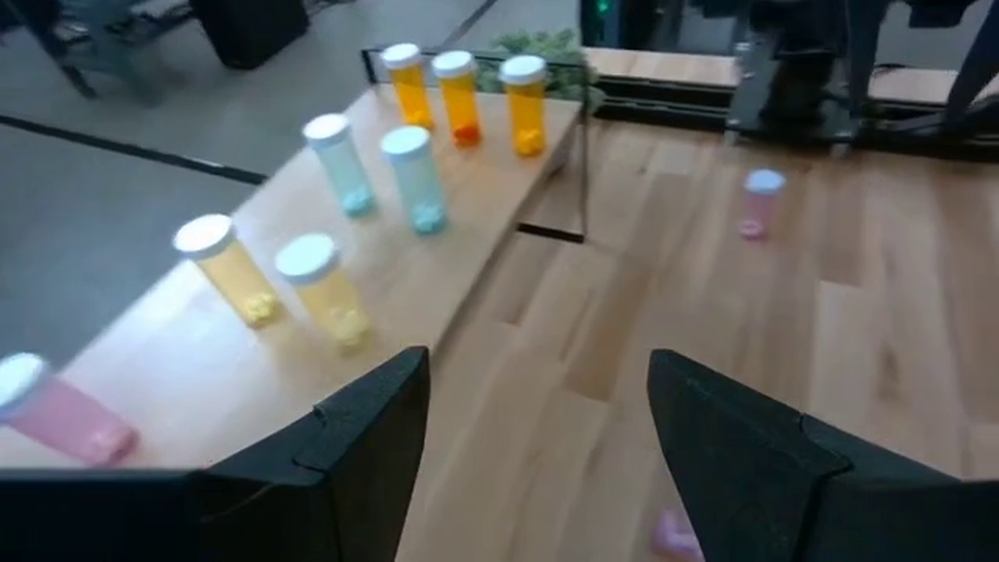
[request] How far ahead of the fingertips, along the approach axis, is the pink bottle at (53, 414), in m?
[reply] About 0.078 metres, forward only.
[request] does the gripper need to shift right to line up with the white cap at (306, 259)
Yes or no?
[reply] no
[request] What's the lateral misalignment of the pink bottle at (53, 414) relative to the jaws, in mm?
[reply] Roughly 195 millimetres to the left.
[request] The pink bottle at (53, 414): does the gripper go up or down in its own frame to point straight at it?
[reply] Shift down.
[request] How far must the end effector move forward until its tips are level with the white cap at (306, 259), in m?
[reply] Around 0.114 metres forward.
